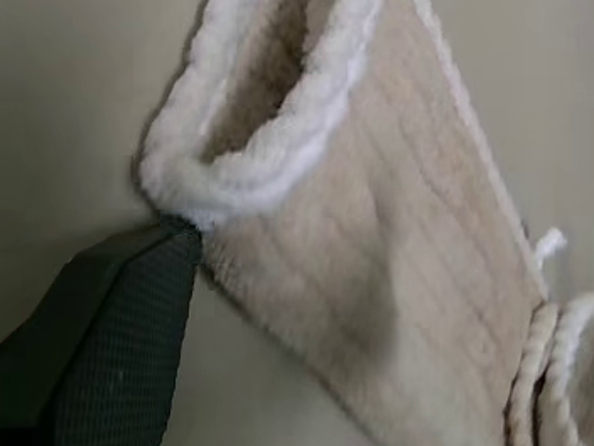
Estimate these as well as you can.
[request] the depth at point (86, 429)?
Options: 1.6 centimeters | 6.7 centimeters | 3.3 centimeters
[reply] 6.7 centimeters
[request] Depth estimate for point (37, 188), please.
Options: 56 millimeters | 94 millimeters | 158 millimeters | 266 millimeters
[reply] 94 millimeters
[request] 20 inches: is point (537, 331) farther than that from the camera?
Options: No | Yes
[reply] No
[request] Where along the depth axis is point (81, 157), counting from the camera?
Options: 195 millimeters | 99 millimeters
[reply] 99 millimeters
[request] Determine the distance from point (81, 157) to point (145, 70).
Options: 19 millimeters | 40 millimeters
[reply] 19 millimeters
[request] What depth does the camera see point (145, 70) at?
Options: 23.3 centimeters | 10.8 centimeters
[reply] 10.8 centimeters
